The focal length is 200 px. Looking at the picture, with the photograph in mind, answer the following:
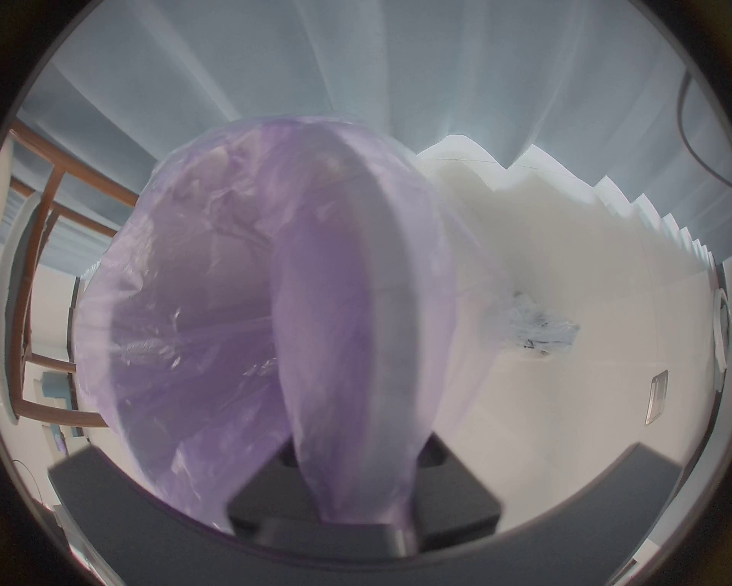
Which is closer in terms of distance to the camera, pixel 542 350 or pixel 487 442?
pixel 542 350

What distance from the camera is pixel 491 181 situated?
0.31 metres

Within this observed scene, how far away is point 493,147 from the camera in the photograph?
0.27 meters

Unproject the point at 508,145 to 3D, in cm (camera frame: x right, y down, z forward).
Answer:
(24.9, -25.8, 24.4)

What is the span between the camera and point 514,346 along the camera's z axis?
0.666 ft

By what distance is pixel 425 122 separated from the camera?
0.26 metres

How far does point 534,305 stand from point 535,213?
19.3cm

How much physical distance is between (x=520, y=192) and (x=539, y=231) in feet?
0.29

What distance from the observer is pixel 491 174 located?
12.47 inches

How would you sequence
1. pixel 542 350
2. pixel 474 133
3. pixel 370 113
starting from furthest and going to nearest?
pixel 474 133 → pixel 370 113 → pixel 542 350

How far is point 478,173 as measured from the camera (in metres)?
0.32

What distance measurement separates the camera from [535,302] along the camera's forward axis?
0.845ft

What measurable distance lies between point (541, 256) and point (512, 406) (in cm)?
25.4

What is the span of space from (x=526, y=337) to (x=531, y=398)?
0.457 ft

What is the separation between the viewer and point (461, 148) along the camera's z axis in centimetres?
32.2

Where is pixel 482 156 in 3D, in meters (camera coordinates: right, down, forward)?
(0.237, -0.275, 0.311)

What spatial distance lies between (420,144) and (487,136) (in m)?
0.13

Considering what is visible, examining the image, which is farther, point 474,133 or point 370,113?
point 474,133

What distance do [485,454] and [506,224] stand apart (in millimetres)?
388

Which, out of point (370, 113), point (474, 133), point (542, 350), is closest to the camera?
point (542, 350)

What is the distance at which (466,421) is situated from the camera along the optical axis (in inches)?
9.79

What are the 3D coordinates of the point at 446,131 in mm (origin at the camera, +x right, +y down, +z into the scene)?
(156, -312, 297)
